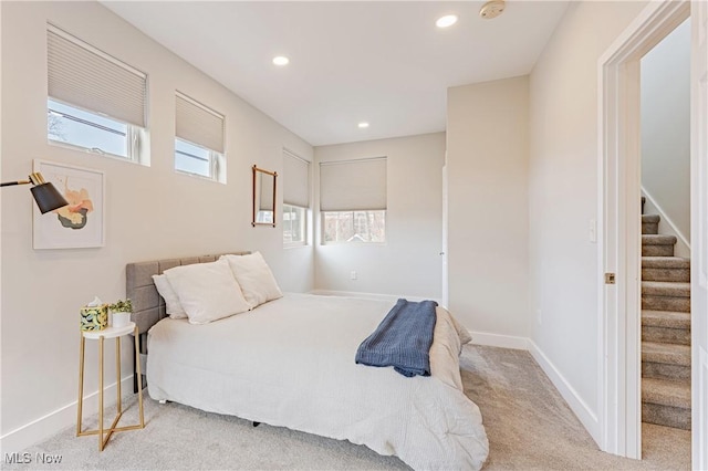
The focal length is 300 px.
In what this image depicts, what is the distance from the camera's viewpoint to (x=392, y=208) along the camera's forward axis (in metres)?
4.96

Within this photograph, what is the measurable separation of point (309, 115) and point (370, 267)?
2531mm

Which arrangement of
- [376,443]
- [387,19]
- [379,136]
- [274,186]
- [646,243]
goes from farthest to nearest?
[379,136]
[274,186]
[646,243]
[387,19]
[376,443]

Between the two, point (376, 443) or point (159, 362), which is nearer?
point (376, 443)

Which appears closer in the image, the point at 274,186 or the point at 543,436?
the point at 543,436

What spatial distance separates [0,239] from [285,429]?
186 cm

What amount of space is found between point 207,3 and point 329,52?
0.95m

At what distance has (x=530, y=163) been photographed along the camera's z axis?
9.79ft

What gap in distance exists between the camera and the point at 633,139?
5.28 ft

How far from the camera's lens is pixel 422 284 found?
190 inches

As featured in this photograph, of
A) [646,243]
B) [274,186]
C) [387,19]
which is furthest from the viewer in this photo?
[274,186]

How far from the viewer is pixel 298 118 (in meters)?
4.07

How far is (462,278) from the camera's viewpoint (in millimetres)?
3268

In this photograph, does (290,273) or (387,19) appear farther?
(290,273)

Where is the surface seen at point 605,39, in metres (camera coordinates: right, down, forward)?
(1.37, -1.07, 1.66)

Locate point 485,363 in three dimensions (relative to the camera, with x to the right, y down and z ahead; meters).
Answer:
(1.19, 1.16, 2.76)

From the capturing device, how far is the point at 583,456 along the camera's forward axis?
1602 millimetres

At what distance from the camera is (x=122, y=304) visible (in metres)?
1.84

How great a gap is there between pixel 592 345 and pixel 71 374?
319 cm

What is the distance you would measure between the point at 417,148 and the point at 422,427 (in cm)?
411

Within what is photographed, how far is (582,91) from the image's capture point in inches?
75.6

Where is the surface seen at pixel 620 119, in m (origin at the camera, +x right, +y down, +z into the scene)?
(1.41, -0.61, 1.62)

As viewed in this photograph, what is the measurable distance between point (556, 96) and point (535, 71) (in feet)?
2.19
